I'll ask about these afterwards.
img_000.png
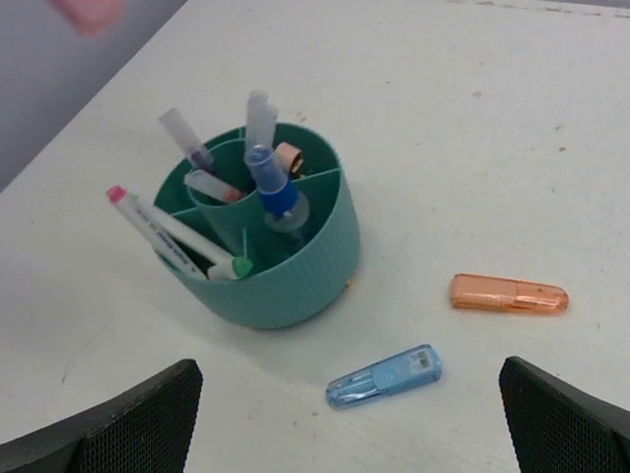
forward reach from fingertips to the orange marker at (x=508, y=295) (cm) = 16.0
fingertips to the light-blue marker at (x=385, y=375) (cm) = 21.7
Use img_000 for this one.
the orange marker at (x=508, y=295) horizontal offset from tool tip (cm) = 11.4 to the right
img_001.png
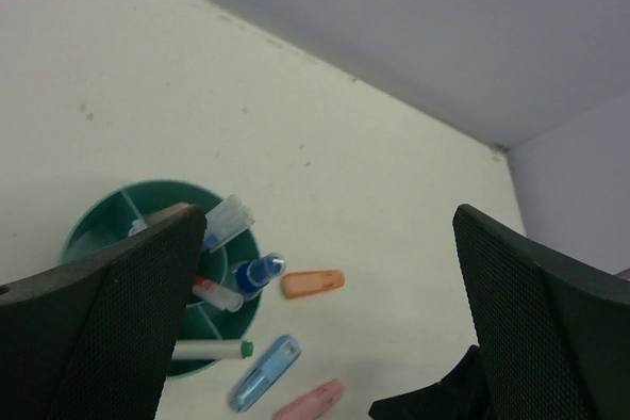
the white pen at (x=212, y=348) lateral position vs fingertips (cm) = 8.7 to the left
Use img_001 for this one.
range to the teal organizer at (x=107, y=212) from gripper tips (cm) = 25.6
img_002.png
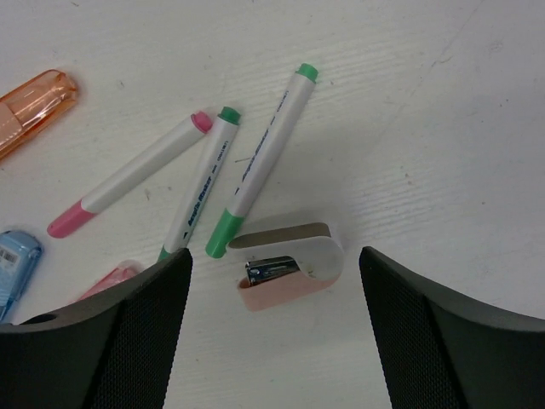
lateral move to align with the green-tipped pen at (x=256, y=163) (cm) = 1.1 to the left
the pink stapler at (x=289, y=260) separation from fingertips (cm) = 3.8
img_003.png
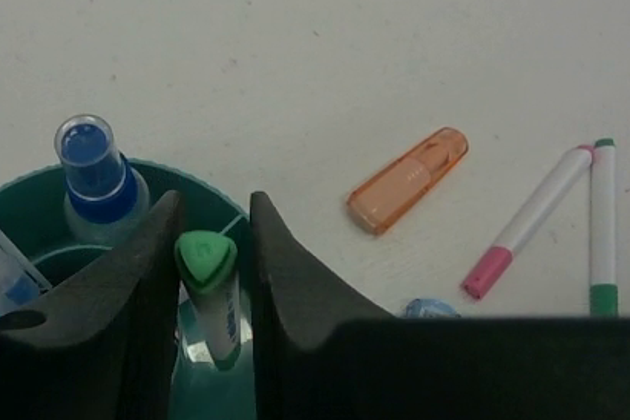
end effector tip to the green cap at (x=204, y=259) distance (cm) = 3.2
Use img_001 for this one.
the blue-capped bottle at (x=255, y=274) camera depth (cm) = 29.3
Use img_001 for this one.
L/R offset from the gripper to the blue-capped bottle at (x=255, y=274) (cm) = 5.6 to the left
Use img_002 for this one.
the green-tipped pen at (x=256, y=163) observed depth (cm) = 19.1
